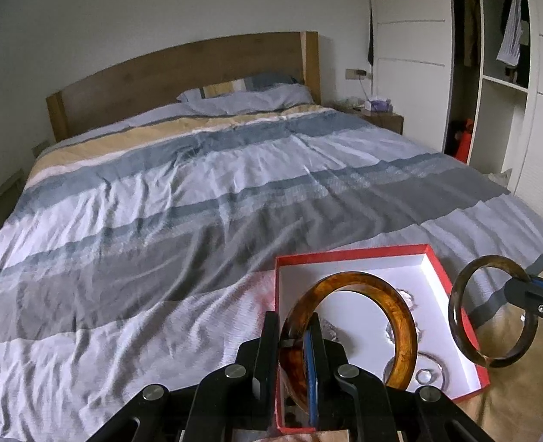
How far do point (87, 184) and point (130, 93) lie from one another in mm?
895

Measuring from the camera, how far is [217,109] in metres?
1.324

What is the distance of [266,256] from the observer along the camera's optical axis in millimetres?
377

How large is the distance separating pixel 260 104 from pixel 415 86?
3.284 ft

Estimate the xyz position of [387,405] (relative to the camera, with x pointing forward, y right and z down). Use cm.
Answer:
(5.1, 2.9, 4.7)

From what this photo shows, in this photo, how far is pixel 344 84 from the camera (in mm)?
1761

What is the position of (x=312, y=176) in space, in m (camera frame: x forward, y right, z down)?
(0.590, 0.091, -0.100)

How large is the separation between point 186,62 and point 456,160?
4.998 feet

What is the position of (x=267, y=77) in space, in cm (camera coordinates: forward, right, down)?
(149.4, -3.9, -89.7)

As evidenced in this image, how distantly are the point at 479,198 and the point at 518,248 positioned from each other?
0.543ft

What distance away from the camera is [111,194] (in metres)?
0.670

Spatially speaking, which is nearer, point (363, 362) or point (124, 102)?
point (363, 362)

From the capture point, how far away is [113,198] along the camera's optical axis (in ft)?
2.081

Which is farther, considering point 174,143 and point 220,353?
point 174,143

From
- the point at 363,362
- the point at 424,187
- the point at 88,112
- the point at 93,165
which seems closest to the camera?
the point at 363,362

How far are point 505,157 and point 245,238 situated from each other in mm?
1871

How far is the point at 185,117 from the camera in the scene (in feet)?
4.069

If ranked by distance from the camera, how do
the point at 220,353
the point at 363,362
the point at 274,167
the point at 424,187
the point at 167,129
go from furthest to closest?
the point at 167,129 > the point at 274,167 > the point at 424,187 > the point at 220,353 > the point at 363,362

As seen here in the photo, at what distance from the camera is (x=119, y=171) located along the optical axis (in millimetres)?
837

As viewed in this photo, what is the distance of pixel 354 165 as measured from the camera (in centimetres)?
62.9

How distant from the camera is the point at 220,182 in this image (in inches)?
24.60

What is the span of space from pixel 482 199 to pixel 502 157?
1403mm

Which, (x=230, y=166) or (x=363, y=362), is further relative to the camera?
(x=230, y=166)
